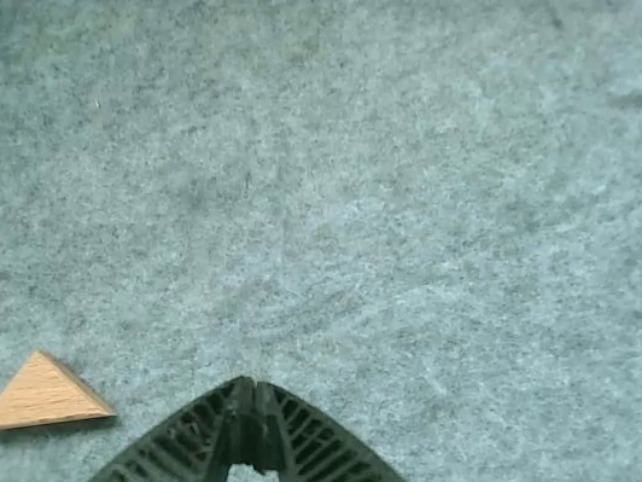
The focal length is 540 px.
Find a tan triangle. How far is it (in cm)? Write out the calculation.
Position in the image: (44, 393)
Edges: (35, 352), (44, 422)
Apparent size = √((44 - 35)² + (422 - 352)²) = 71 px
True size ≈ 2.4 cm
Depth = focal length × true size / apparent size = 540 × 2.4 / 71 = 18.3 cm
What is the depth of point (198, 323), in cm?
18.8
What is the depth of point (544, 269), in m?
0.177
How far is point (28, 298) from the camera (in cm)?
19.9
